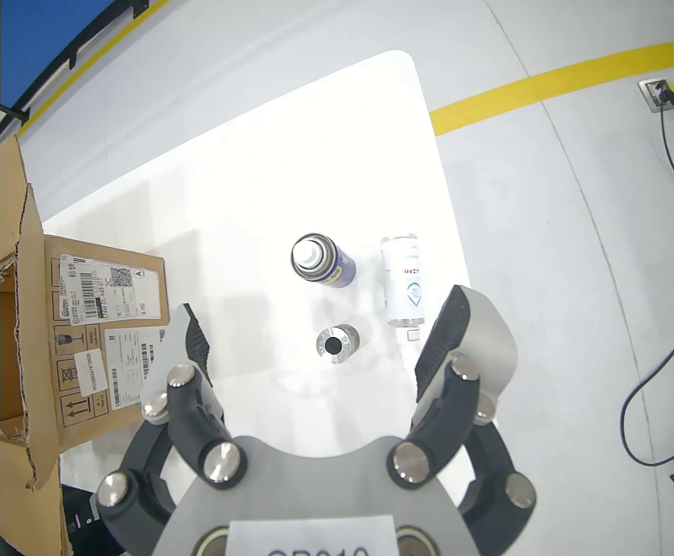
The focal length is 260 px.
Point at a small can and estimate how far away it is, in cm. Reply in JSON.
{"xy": [317, 257], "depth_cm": 21.3}
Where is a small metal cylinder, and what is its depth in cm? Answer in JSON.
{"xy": [338, 342], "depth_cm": 26.5}
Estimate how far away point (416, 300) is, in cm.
25.2
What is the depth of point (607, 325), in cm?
62.9
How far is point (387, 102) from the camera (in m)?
0.32
